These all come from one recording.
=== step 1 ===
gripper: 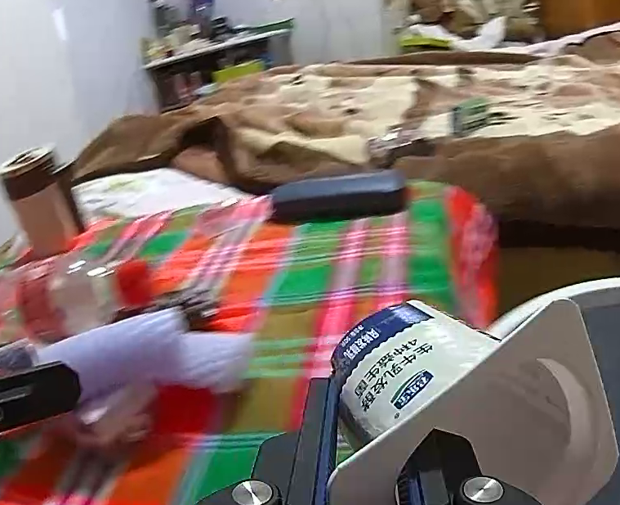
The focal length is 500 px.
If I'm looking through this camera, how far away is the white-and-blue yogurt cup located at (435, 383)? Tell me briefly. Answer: Around 0.10 metres.
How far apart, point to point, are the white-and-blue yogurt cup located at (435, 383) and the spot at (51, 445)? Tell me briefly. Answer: Around 0.28 metres, point to point.
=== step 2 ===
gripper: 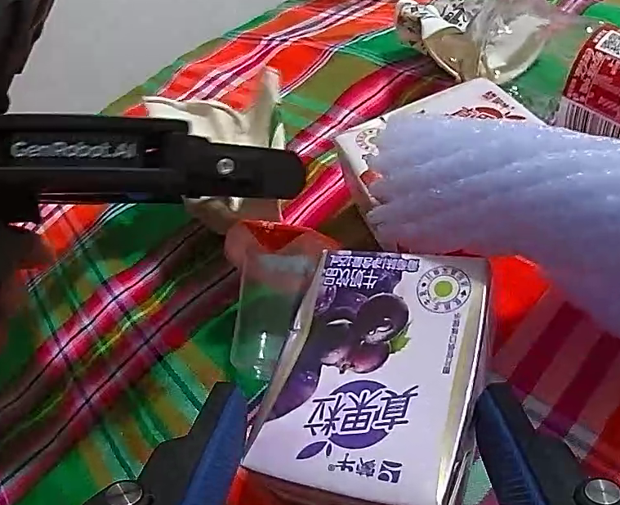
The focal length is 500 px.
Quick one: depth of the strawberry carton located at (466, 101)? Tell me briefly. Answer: 0.16 metres or so.
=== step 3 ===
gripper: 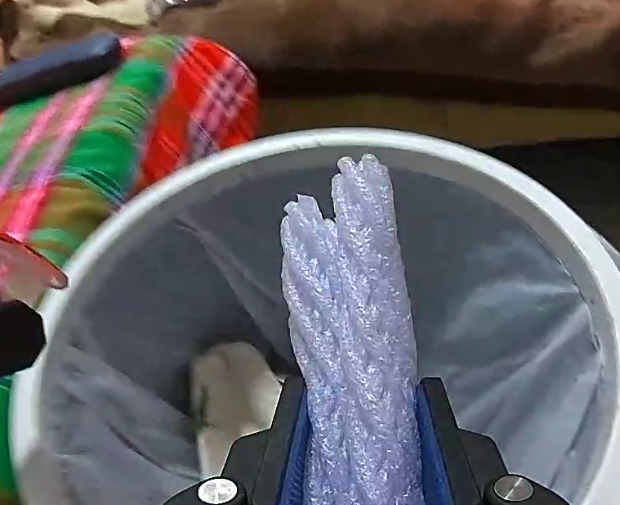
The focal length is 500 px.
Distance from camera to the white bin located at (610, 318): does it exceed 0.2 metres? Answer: No.
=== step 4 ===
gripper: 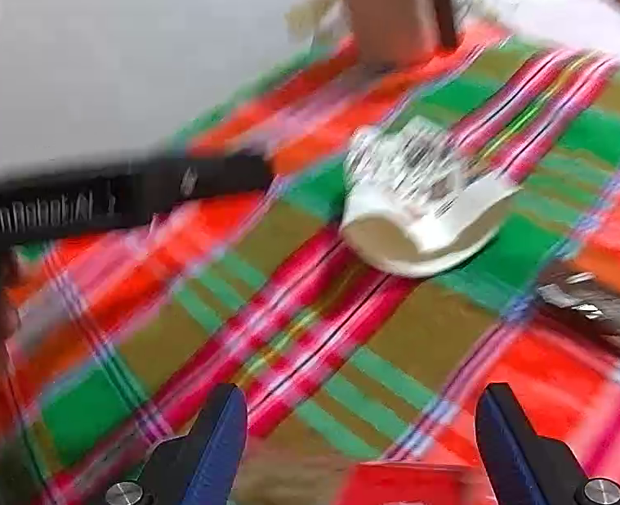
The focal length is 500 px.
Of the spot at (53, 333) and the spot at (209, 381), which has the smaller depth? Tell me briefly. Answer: The spot at (209, 381), it seems.
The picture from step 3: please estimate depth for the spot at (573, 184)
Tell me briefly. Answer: 0.92 metres or so.
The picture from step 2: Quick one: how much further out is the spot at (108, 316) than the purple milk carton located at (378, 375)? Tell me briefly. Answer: Estimated 0.08 metres.
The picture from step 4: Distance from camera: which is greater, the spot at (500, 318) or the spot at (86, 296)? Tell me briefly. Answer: Probably the spot at (86, 296).
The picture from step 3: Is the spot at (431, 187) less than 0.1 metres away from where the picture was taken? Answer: No.
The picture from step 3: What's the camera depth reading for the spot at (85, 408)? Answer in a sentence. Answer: It's 0.19 metres away.
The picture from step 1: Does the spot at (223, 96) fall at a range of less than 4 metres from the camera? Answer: Yes.
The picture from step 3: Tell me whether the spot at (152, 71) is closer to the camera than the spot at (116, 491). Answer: No.
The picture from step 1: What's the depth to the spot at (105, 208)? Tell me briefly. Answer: 0.83 metres from the camera.
